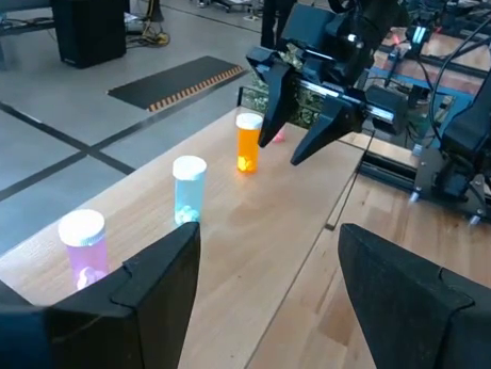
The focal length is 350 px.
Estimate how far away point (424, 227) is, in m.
0.59
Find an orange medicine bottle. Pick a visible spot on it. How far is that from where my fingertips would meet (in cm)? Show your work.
Where the fingertips would meet: pixel (276, 240), depth ≈ 11.0 cm
Orange medicine bottle: pixel (248, 119), depth ≈ 36.1 cm
Ahead = object depth - fingertip depth = 36.1 - 11.0 = 25.1 cm
Right of the fingertips ≈ -0.6 cm
Down from the fingertips ≈ -8.1 cm
Distance = √(ahead² + right² + down²) = √(25.1² + (-0.6)² + (-8.1)²) = 26.4 cm
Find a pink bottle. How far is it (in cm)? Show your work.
Position in the image: (83, 223)
Edge pixels: (68, 253), (104, 241)
Apparent span = √((104 - 68)² + (253 - 241)²) = 38 px
Physical span ≈ 2.2 cm
Distance = focal length × physical span / apparent span = 350 × 2.2 / 38 = 20.3 cm
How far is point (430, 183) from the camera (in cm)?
65.0
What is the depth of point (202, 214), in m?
0.32
